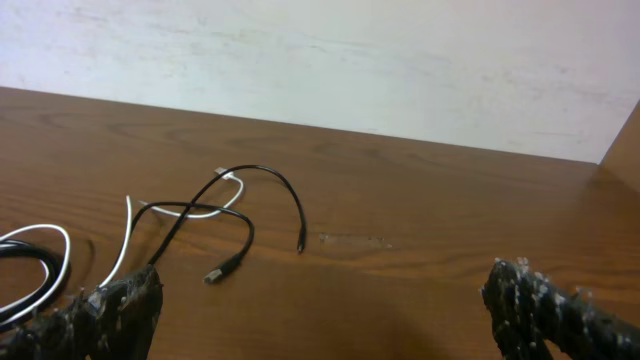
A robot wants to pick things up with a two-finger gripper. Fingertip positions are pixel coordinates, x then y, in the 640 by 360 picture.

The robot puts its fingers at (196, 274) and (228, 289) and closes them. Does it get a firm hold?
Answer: Yes

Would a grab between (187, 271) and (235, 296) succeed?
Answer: Yes

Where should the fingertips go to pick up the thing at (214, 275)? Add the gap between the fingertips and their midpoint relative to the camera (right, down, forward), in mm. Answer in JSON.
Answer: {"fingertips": [[208, 268], [235, 278]], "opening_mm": 27, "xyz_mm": [-86, 86, 293]}

